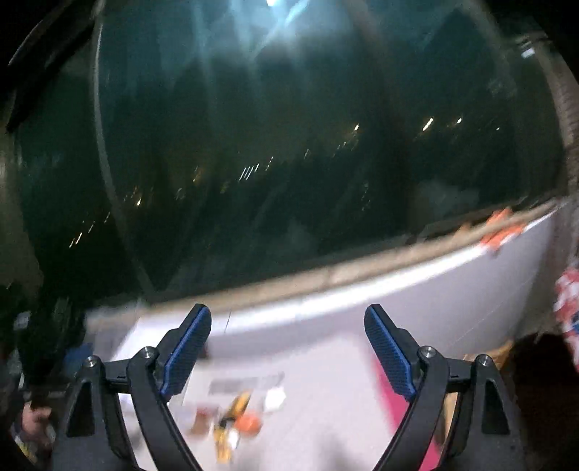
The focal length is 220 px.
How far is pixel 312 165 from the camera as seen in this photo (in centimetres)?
56.3

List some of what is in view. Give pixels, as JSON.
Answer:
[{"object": "pink strip", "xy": [399, 415]}]

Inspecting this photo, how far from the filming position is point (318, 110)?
20.22 inches

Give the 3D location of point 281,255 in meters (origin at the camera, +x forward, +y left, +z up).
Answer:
(0.633, 0.017, -0.029)

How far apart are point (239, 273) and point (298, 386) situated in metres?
0.38

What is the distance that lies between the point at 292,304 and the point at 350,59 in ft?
2.40

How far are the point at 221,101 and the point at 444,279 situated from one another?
2.719ft

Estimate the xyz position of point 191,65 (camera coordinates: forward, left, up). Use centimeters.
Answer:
(44.7, 28.2, 52.6)

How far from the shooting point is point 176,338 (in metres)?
0.08

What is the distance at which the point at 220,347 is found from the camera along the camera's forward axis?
575 millimetres

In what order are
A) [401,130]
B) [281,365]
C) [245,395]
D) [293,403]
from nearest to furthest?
[293,403], [245,395], [281,365], [401,130]

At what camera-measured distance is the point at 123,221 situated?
22.39 inches

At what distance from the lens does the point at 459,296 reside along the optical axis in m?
0.59

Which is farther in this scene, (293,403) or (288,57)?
(288,57)

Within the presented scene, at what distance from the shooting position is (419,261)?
584mm

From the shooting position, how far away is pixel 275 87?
48.9 cm

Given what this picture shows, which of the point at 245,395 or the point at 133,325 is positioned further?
the point at 133,325

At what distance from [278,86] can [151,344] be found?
2.709 ft
